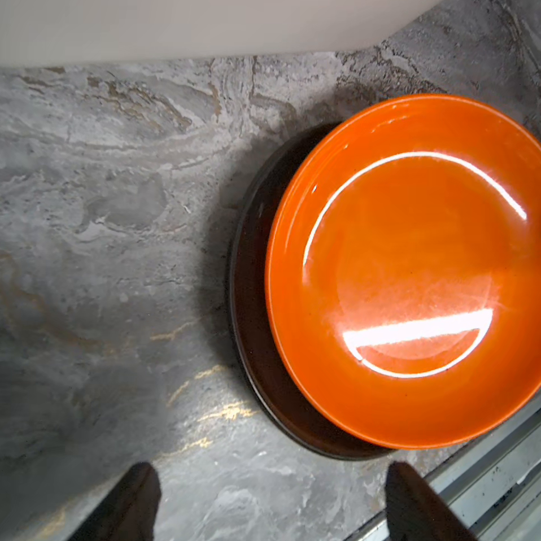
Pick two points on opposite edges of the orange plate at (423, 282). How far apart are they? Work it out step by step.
True span ≈ 14.6 cm
Edges: (388, 101), (456, 442)
Apparent span = √((456 - 388)² + (442 - 101)²) = 348 px
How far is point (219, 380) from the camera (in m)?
0.165
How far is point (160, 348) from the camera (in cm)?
15.5
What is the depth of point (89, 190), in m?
0.148
